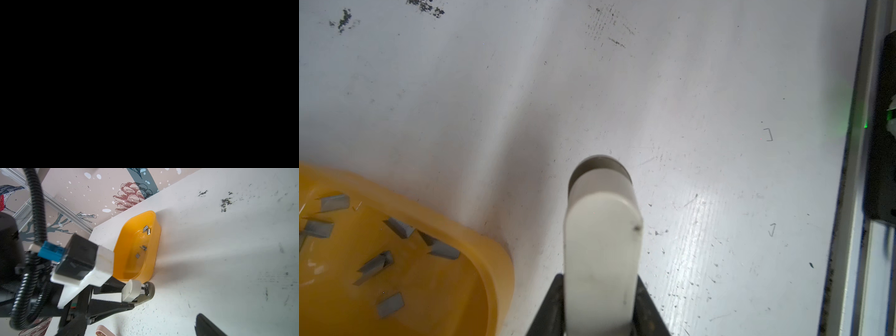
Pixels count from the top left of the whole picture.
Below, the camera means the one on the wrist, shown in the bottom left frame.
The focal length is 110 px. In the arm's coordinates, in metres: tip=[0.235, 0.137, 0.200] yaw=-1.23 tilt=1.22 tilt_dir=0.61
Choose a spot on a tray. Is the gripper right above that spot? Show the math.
Tray: at (151, 254)
Going straight down, the gripper lands at: (198, 334)
Gap right in the image ≈ -0.059 m
Gap up in the image ≈ 0.182 m
Image right, in the arm's axes = (cos(yaw), sin(yaw)) = (cos(-1.23), sin(-1.23)) = (0.334, -0.942)
Image up, in the arm's axes = (-sin(yaw), cos(yaw)) = (0.942, 0.334)
Move = gap right · image right + gap up · image up = -0.059 · (0.334, -0.942) + 0.182 · (0.942, 0.334) = (0.152, 0.116) m
New position = tip + move = (0.235, 0.137) + (0.152, 0.116) = (0.387, 0.253) m
Length of the move = √(0.152² + 0.116²) = 0.191 m
Lined up (within 0.02 m)? 0.191 ≥ 0.02, so no
